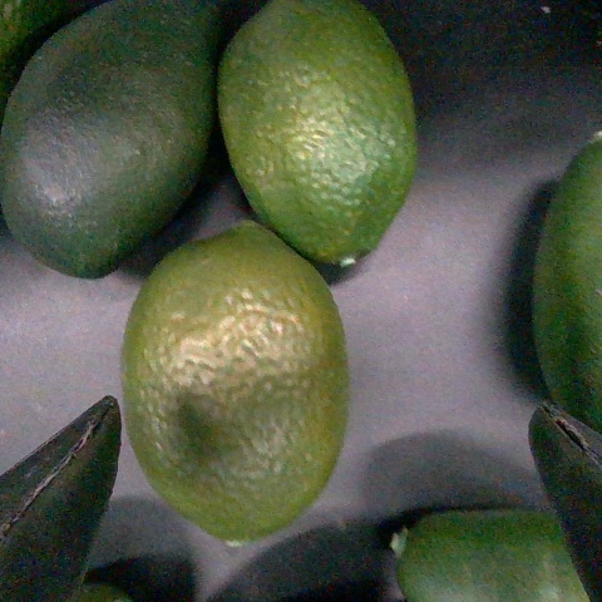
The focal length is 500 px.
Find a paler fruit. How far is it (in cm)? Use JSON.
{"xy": [233, 376], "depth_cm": 12.5}
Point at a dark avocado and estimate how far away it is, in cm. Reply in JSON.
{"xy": [102, 138], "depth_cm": 13.2}
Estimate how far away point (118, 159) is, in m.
0.135
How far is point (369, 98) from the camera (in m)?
0.135
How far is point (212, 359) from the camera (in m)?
0.125
